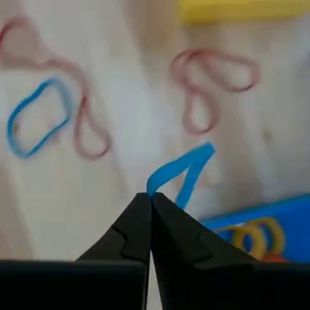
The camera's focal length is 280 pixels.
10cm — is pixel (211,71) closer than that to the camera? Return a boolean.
False

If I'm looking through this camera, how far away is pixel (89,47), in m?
It's 0.245m away.

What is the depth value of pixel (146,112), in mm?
Maybe 256mm.

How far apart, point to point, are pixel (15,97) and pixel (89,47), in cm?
I'd say 7.9cm.

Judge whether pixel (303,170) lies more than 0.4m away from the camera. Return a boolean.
False

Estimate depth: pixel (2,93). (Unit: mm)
228mm, roughly.

